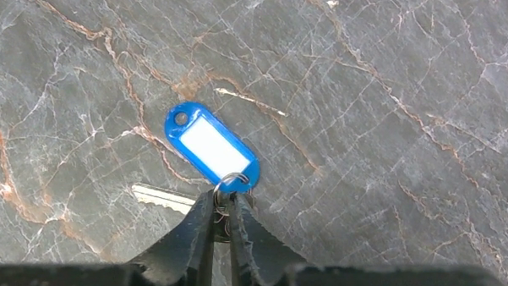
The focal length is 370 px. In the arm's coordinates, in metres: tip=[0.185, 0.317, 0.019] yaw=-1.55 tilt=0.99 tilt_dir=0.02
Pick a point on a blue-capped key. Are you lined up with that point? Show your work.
Blue-capped key: at (200, 136)
Spot straight below the gripper: (220, 199)
Offset right in the picture ≈ -0.009 m
Offset up in the picture ≈ 0.027 m
Picture right, in the arm's axes = (cos(yaw), sin(yaw)) = (cos(-1.55), sin(-1.55)) = (0.021, -1.000)
Picture up, in the arm's axes = (-sin(yaw), cos(yaw)) = (1.000, 0.021)
Move = offset right · picture right + offset up · picture up = -0.009 · (0.021, -1.000) + 0.027 · (1.000, 0.021) = (0.027, 0.010) m
New position = tip + move = (0.185, 0.317) + (0.027, 0.010) = (0.212, 0.327) m
Distance to move = √(0.027² + 0.010²) = 0.029 m
Lined up (within 0.02 m)? 0.029 ≥ 0.02, so no
